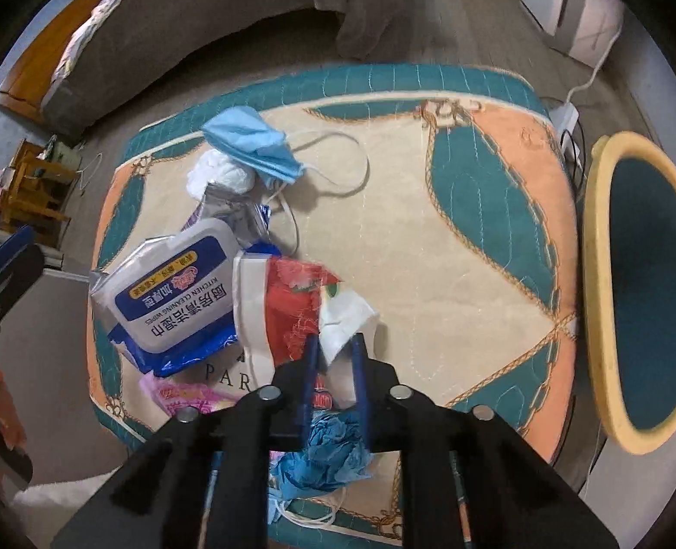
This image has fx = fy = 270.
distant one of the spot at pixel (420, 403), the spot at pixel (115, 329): the spot at pixel (115, 329)
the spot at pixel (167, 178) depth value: 223 mm
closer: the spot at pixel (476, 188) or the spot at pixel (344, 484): the spot at pixel (344, 484)
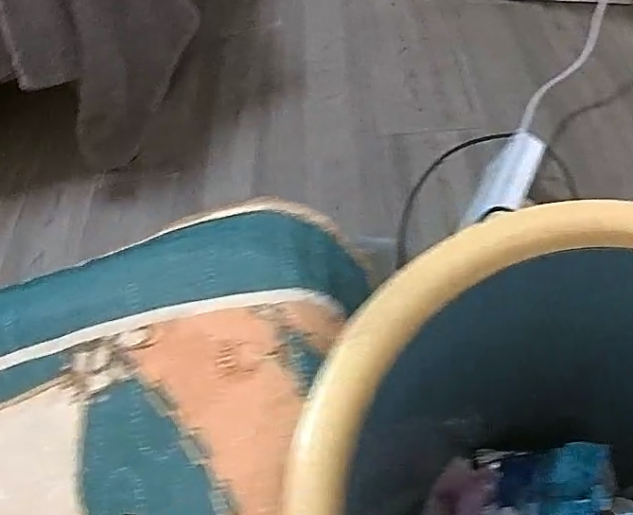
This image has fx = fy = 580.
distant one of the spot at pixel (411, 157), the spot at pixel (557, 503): the spot at pixel (411, 157)
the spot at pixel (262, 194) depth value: 639 mm
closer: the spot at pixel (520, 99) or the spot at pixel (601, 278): the spot at pixel (601, 278)
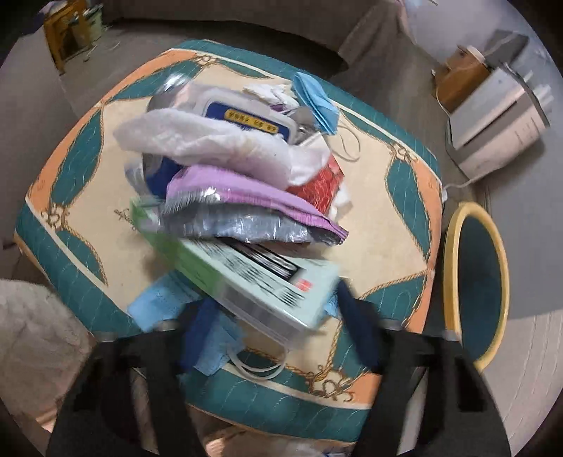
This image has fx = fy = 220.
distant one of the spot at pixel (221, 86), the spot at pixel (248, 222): the spot at pixel (221, 86)
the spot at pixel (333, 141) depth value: 239 mm
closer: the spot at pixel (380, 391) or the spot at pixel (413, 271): the spot at pixel (380, 391)
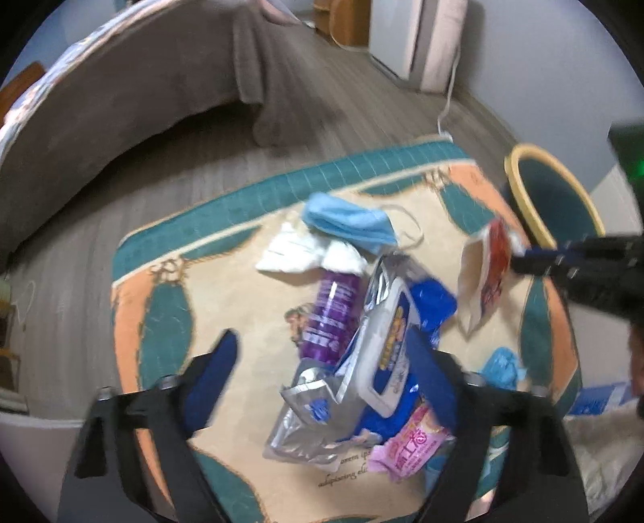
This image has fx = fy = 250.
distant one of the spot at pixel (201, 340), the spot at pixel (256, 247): the spot at pixel (256, 247)
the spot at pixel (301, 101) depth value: 731 mm
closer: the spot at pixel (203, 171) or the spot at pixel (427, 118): the spot at pixel (203, 171)
